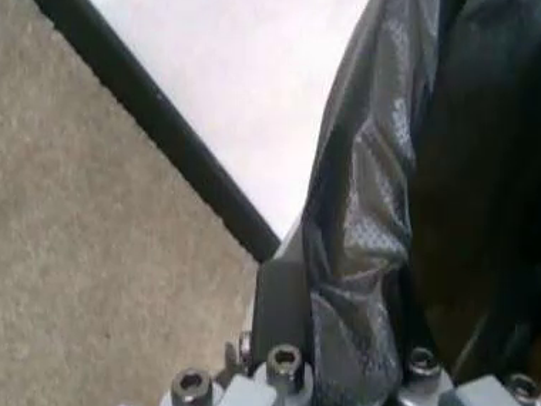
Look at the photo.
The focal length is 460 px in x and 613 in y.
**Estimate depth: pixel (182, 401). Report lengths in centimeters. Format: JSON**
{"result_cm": 8.8}

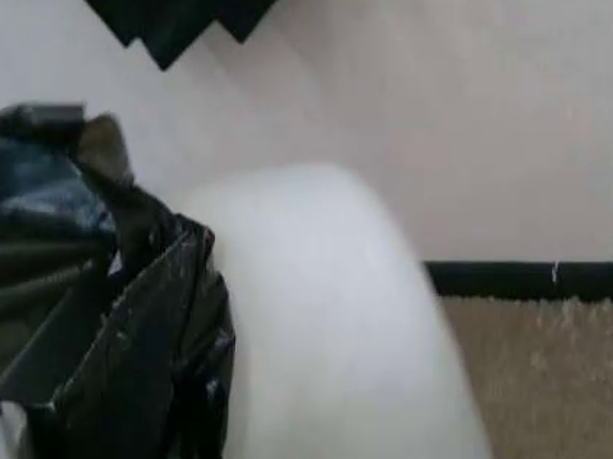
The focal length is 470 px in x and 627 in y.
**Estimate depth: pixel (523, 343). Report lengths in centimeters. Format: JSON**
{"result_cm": 54.6}

